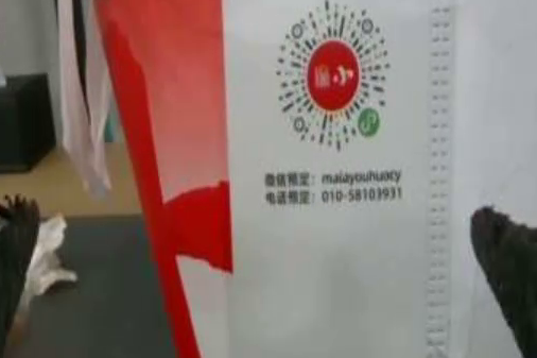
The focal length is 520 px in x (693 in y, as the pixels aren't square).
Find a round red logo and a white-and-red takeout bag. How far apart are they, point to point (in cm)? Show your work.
Round red logo: pixel (334, 71), depth ≈ 21.4 cm
White-and-red takeout bag: pixel (363, 39), depth ≈ 21.0 cm
Gap across the image ≈ 1.4 cm
Depth gap = 21.4 − 21.0 = 0.4 cm
Straight-line distance = √(gap across the image² + depth gap²) = √(1.4² + 0.4²) = 1.5 cm
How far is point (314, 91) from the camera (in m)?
0.216
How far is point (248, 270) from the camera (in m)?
0.235
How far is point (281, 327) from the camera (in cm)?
23.6
